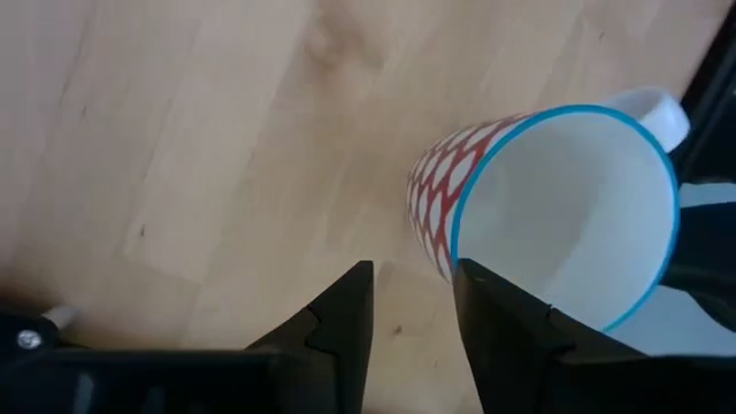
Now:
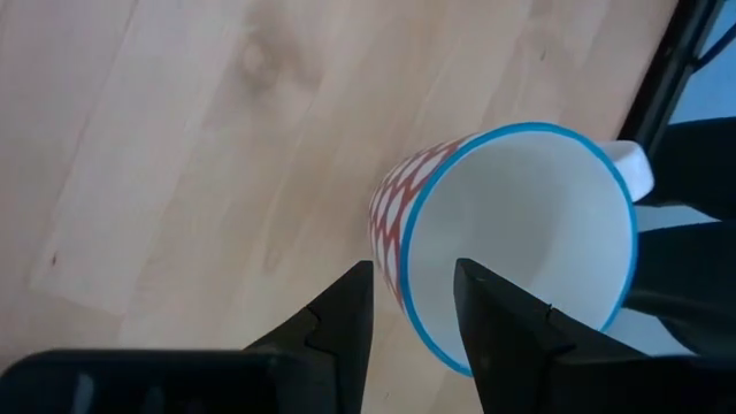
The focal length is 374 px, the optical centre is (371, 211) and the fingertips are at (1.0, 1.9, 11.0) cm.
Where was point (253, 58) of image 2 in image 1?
[319, 42]
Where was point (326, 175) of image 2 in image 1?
[386, 151]
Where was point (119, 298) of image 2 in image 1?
[197, 265]
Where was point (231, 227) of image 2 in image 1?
[297, 202]
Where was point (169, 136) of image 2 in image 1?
[241, 117]
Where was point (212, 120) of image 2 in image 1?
[280, 102]
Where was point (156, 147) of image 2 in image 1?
[230, 128]
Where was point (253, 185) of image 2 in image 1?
[318, 162]
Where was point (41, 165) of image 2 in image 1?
[129, 147]
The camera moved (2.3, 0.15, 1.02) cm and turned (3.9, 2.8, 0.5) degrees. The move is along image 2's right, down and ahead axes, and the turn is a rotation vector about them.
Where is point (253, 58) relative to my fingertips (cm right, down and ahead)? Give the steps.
Same point in image 1: (319, 42)
Lens distortion: small
With the camera's turn undone = (319, 42) rotated by (-3.9, -2.8, -0.5) degrees = (301, 71)
Parallax in x = 301 - 253 = 48 px
Pixels from centre = 301 - 371 = -70 px
Depth = (focal length * move right - pixels from centre * move ahead) / parallax = (374 * 2.3 - (-70) * 1.02) / 48 = (860.2 - (-71.4)) / 48 = 931.6 / 48 = 19.4 cm
Right of the camera = (x - centre x) * depth / focal length = (253 - 371) * 19.4 / 374 = -6.1 cm
Down from the camera = (y - centre y) * depth / focal length = (58 - 211) * 19.4 / 374 = -7.9 cm
Offset = (right, down, depth) - fingertips = (-6.1, -7.9, 19.4) - (1.0, 1.9, 11.0) = (-7.1, -9.8, 8.4) cm
Would closing now pinch that exact spot? no
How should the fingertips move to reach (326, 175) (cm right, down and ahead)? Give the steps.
Same point in image 1: (386, 151)
Lens distortion: small
With the camera's turn undone = (386, 151) rotated by (-3.9, -2.8, -0.5) degrees = (367, 177)
Parallax in x = 367 - 326 = 41 px
Pixels from centre = 367 - 371 = -4 px
Depth = (focal length * move right - pixels from centre * move ahead) / parallax = (374 * 2.3 - (-4) * 1.02) / 41 = (860.2 - (-4.08)) / 41 = 864.28 / 41 = 21.1 cm
Right of the camera = (x - centre x) * depth / focal length = (326 - 371) * 21.1 / 374 = -2.5 cm
Down from the camera = (y - centre y) * depth / focal length = (175 - 211) * 21.1 / 374 = -2.0 cm
Offset = (right, down, depth) - fingertips = (-2.5, -2.0, 21.1) - (1.0, 1.9, 11.0) = (-3.5, -3.9, 10.1) cm
Would closing now pinch that exact spot? no
